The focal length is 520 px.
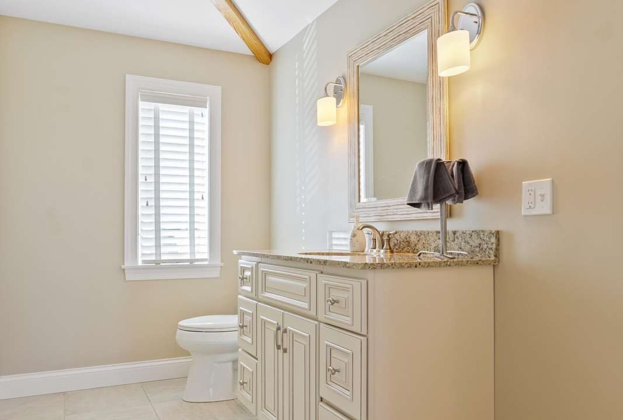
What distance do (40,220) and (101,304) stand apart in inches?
25.0

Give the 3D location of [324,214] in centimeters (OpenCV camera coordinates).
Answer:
(8, 3, 300)

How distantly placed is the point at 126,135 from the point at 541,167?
261 centimetres

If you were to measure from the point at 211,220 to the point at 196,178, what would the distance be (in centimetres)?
31

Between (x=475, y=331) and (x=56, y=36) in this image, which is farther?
(x=56, y=36)

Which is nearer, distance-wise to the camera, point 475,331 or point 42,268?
point 475,331

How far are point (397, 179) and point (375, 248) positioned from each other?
32 cm

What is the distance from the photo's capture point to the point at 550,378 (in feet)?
5.22

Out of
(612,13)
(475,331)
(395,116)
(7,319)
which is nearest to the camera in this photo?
(612,13)

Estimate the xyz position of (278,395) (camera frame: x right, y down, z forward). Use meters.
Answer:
(-0.14, 0.79, 2.21)

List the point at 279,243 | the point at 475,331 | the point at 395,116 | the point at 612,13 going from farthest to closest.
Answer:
the point at 279,243 > the point at 395,116 > the point at 475,331 > the point at 612,13

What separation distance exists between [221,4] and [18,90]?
132 centimetres

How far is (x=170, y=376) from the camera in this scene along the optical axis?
3408 millimetres

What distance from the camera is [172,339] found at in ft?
11.3

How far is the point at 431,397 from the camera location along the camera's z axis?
1637 millimetres

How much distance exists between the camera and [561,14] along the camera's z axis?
1.57 meters

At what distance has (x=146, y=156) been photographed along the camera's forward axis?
3.42 metres

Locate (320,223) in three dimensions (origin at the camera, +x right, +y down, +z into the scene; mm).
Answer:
(52, 78, 3057)

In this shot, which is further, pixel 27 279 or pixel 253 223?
pixel 253 223

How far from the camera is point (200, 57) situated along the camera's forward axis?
3.61 meters

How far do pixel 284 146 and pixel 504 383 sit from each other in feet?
7.34

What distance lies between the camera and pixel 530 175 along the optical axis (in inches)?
65.6

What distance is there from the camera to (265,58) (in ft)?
12.3
